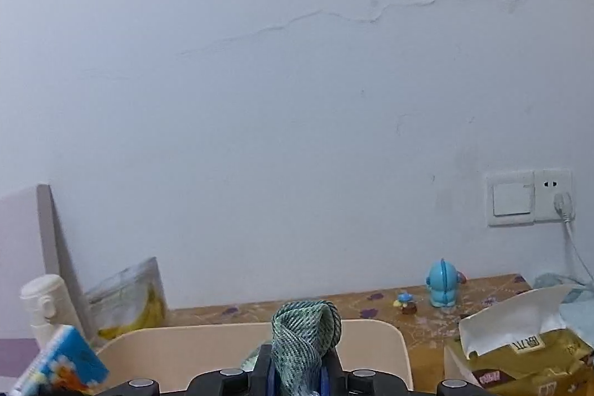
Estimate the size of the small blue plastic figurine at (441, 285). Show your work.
Physical size ≈ 7.3 cm
Edges: (436, 308), (448, 261)
Size in the image = √((448 − 436)² + (308 − 261)²) = 49 px
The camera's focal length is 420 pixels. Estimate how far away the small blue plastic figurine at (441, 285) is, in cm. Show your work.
Depth = focal length × physical size ÷ size in the image = 420 × 7.3 ÷ 49 = 62.6 cm
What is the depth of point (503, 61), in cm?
54.8
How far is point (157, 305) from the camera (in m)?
0.565
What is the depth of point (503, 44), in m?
0.538
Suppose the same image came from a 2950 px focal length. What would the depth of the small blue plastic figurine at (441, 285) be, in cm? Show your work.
Depth = focal length × physical size ÷ size in the image = 2950 × 7.3 ÷ 49 = 439.5 cm
